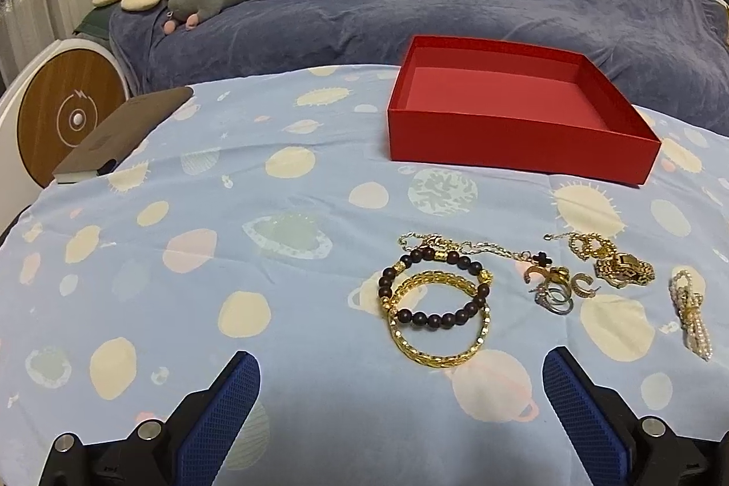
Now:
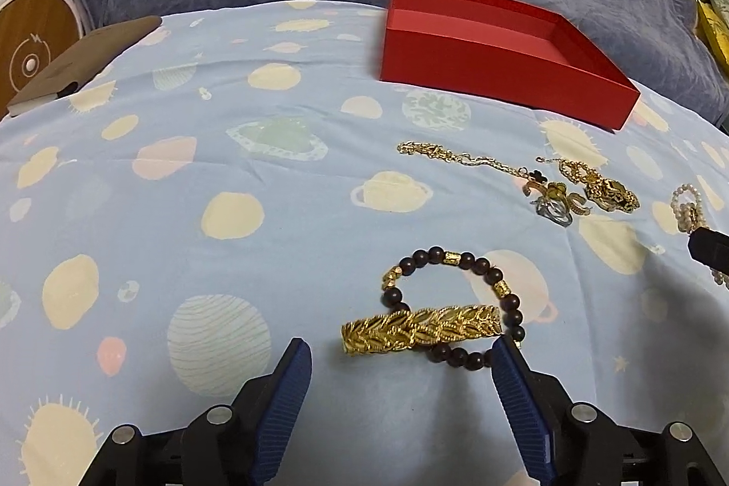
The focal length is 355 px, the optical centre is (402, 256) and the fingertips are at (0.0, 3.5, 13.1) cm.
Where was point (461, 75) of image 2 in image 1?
[471, 148]
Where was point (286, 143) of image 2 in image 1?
[294, 240]
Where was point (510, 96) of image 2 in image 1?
[524, 164]
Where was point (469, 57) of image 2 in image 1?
[477, 131]
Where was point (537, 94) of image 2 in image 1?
[552, 159]
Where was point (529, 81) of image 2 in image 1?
[542, 147]
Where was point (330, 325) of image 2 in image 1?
[318, 420]
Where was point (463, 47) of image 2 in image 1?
[468, 122]
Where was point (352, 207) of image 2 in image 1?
[348, 310]
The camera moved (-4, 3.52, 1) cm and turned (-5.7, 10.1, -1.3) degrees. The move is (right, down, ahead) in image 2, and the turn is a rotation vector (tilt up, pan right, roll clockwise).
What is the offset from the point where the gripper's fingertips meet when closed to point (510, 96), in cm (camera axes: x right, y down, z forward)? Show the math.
In image 1: (524, 164)
Lens distortion: too large to triangulate
Depth by eye ≈ 27.4 cm
Right of the camera ≈ 9.3 cm
Down from the camera ≈ -13.9 cm
Offset = (right, down, depth) − fingertips = (9.3, -13.9, 27.4) − (0.0, 3.5, 13.1) = (9.3, -17.4, 14.3) cm
Is that point where the fingertips would close? no
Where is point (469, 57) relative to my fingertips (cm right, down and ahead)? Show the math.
In image 1: (477, 131)
Lens distortion: too large to triangulate
Depth by eye ≈ 24.7 cm
Right of the camera ≈ 5.3 cm
Down from the camera ≈ -15.8 cm
Offset = (right, down, depth) − fingertips = (5.3, -15.8, 24.7) − (0.0, 3.5, 13.1) = (5.3, -19.3, 11.6) cm
Is that point where the fingertips would close? no
